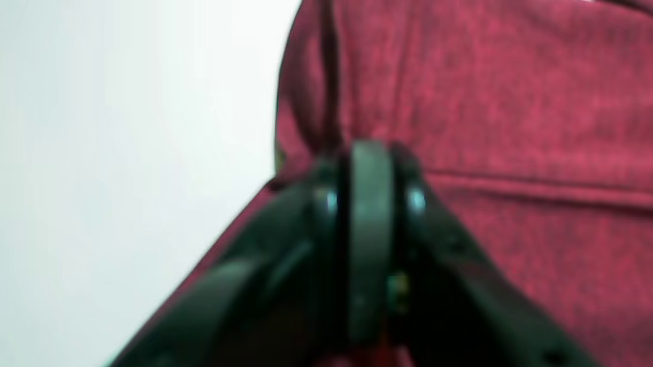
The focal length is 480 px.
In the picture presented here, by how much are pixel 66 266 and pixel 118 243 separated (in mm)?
14

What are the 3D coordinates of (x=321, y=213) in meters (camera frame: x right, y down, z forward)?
(-0.001, 0.006, 0.098)

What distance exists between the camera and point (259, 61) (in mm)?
132

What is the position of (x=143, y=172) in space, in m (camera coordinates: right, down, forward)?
(-0.047, -0.003, 0.127)

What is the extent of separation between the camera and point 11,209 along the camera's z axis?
12.6 centimetres

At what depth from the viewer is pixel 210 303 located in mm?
71

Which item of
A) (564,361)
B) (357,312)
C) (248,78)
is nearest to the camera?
(564,361)

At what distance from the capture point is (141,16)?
0.137m

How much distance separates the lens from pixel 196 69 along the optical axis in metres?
0.132

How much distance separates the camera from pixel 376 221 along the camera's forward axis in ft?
0.327

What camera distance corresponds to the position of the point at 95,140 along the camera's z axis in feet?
0.424

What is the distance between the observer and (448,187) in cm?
12.3

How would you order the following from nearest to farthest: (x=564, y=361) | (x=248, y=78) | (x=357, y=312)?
(x=564, y=361), (x=357, y=312), (x=248, y=78)

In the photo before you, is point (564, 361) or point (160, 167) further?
point (160, 167)

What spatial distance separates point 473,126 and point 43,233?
0.372 feet

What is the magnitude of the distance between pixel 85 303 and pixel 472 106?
11.0 centimetres

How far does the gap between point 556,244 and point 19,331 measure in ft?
0.445

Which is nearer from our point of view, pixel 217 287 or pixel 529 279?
pixel 217 287

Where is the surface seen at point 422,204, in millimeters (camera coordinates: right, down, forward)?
(20, 4, 99)

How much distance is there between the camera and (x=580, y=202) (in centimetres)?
12.0

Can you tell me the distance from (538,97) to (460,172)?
0.100 ft

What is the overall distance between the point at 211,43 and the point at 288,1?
0.024 meters

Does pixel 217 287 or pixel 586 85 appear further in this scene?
pixel 586 85
